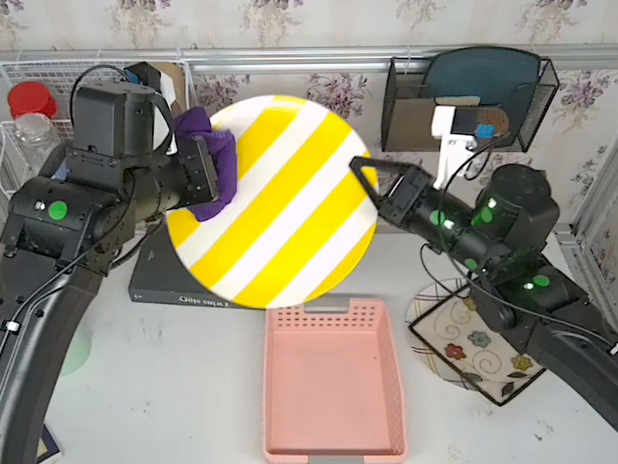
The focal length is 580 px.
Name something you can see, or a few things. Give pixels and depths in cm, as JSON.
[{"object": "red lidded jar", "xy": [22, 98], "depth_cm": 92.8}, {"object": "teal plate in holder", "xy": [496, 78], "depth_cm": 93.9}, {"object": "pink plastic basket", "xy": [323, 354], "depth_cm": 103.8}]
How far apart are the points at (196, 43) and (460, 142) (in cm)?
54.6
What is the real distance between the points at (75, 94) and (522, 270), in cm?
45.7
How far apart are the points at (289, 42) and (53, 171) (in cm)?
60.3
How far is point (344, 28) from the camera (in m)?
0.964
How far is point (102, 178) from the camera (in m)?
0.485
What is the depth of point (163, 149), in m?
0.544
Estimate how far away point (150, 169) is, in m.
0.549
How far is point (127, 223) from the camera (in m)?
0.483
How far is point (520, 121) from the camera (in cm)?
98.1
